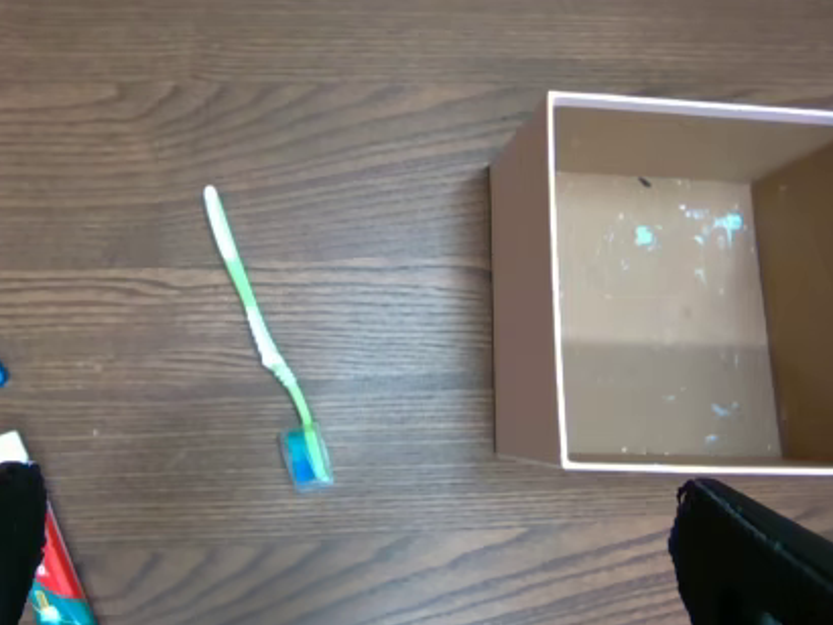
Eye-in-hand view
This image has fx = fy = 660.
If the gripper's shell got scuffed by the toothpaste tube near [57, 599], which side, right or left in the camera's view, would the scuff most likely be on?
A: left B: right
A
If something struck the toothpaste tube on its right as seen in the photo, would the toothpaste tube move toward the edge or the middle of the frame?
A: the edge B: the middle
A
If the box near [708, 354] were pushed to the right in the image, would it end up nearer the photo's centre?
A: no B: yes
A
